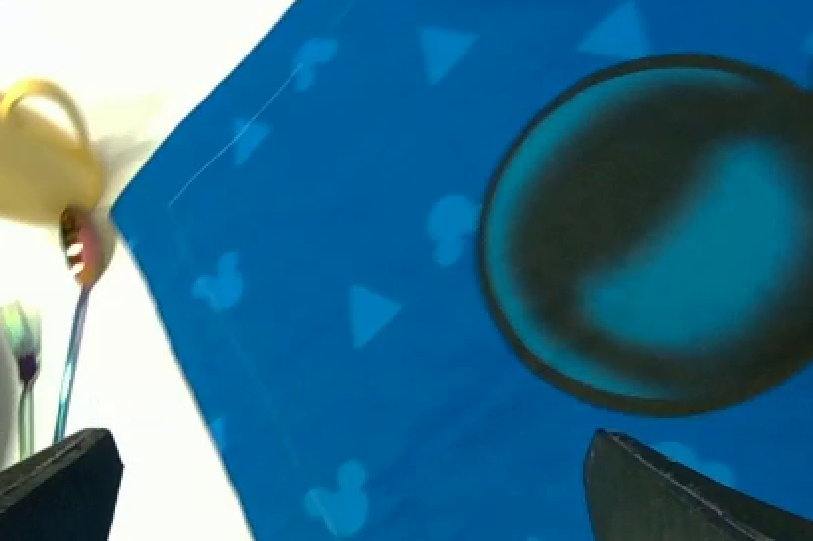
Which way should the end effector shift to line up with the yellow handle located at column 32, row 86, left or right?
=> left
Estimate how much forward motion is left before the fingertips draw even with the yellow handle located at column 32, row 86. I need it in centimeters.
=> about 34 cm
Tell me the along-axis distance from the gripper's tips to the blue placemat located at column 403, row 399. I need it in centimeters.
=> about 14 cm
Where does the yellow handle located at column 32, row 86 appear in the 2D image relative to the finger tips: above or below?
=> above
